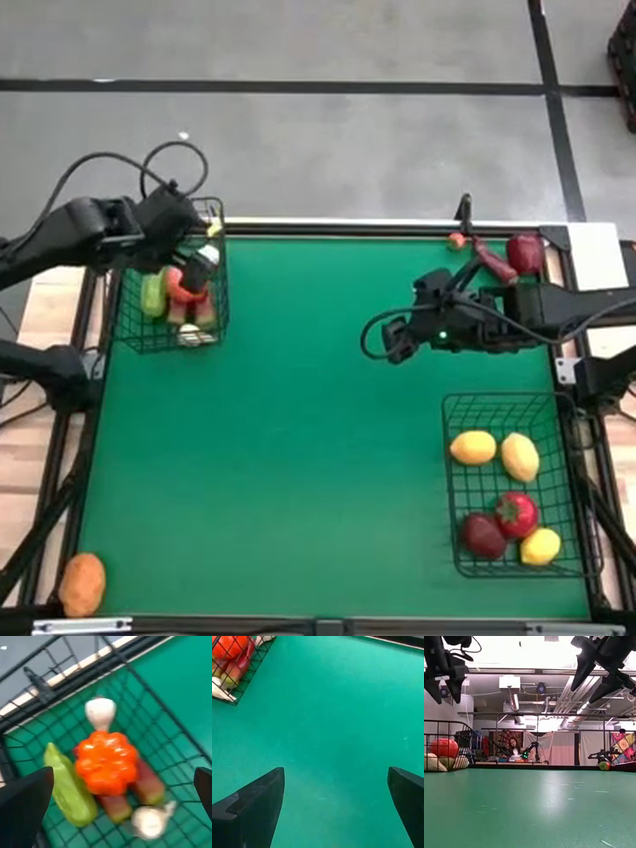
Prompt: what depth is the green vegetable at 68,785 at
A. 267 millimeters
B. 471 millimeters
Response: A

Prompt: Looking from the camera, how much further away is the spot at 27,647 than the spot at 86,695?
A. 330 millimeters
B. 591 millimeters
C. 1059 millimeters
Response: C

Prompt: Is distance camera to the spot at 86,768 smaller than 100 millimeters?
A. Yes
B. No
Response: B

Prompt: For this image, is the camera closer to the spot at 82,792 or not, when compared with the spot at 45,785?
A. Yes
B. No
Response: B

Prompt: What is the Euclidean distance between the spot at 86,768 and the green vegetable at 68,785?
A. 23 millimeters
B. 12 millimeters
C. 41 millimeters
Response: C

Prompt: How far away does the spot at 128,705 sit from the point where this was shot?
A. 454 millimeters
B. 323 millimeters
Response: B

